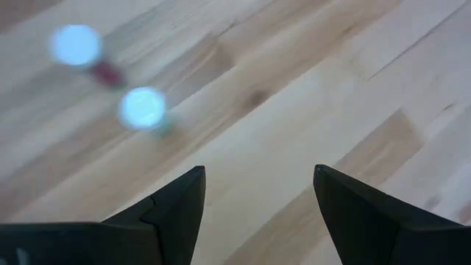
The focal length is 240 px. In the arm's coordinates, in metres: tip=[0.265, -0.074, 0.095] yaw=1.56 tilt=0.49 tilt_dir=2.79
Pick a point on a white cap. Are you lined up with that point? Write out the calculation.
White cap: at (76, 40)
Where the gripper would land: (229, 168)
Gap right in the picture: about -0.103 m
Gap up in the picture: about 0.081 m
Picture right, in the arm's axes = (cos(yaw), sin(yaw)) = (cos(1.56), sin(1.56)) = (0.011, 1.000)
Picture up, in the arm's axes = (-sin(yaw), cos(yaw)) = (-1.000, 0.011)
Move = gap right * picture right + gap up * picture up = -0.103 * (0.011, 1.000) + 0.081 * (-1.000, 0.011) = (-0.082, -0.102) m
Target = tip + move = (0.265, -0.074) + (-0.082, -0.102) = (0.183, -0.176) m
Length of the move = sqrt((-0.082)^2 + (-0.102)^2) = 0.131 m
Lined up (within 0.02 m)? 0.131 >= 0.02, so no
